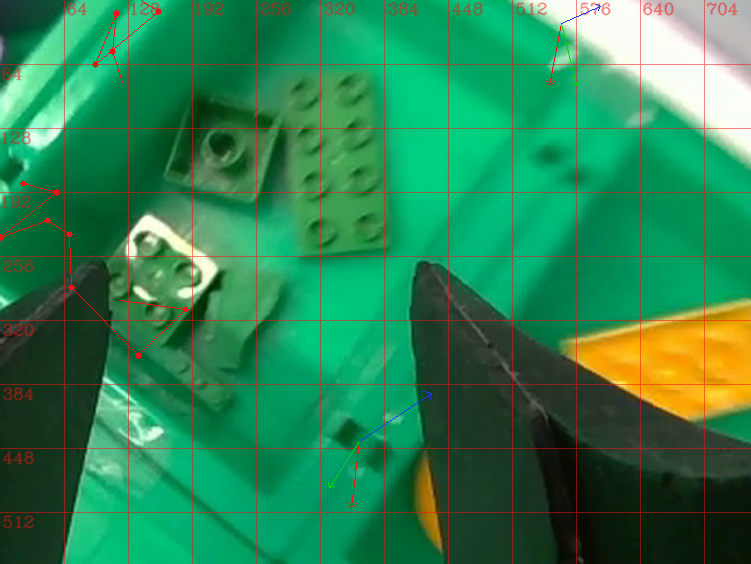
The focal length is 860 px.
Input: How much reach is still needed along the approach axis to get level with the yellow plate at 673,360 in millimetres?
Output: about 47 mm
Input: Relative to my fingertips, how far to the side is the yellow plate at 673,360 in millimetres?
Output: 127 mm right
